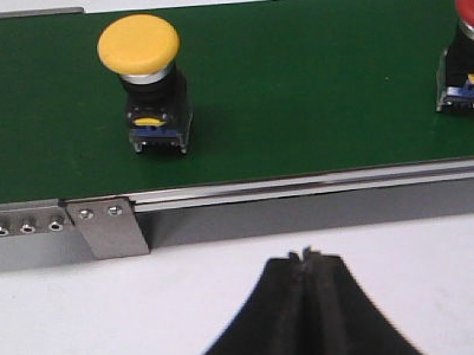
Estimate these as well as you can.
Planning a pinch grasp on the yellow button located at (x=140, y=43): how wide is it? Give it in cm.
3.8
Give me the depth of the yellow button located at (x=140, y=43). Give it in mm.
287
